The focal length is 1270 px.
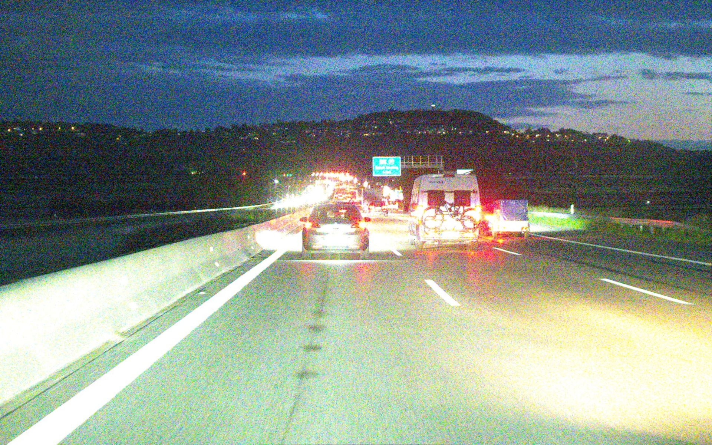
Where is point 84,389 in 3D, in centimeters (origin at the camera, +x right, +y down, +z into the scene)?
(-214, 136, 1013)

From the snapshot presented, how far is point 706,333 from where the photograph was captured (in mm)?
14950

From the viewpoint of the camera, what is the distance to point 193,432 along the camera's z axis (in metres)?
8.38

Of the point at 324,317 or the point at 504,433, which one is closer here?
the point at 504,433

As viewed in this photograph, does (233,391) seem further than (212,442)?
Yes

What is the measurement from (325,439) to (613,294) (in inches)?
541

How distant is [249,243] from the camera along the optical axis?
1279 inches

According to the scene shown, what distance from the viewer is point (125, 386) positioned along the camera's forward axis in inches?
409

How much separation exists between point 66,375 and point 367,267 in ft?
59.0

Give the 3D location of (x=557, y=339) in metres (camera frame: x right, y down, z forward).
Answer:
(2.29, 1.36, 14.33)

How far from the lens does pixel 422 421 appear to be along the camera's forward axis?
29.2 ft

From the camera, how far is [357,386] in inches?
413

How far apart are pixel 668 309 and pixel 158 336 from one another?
7908 mm

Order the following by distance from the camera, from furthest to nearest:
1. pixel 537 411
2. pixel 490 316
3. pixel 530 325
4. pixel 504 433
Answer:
1. pixel 490 316
2. pixel 530 325
3. pixel 537 411
4. pixel 504 433

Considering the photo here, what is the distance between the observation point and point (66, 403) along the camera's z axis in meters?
9.60

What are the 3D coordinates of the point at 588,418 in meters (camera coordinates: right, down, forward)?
(1.68, 1.43, 9.11)

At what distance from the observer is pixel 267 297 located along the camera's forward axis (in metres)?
19.7

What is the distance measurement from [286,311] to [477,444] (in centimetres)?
959

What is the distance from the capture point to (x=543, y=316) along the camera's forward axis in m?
17.1

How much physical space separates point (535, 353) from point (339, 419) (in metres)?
4.39

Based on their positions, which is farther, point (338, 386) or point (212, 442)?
point (338, 386)

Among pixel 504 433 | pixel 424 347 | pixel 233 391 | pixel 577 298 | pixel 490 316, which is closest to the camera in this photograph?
pixel 504 433

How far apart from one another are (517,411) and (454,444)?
1370 millimetres
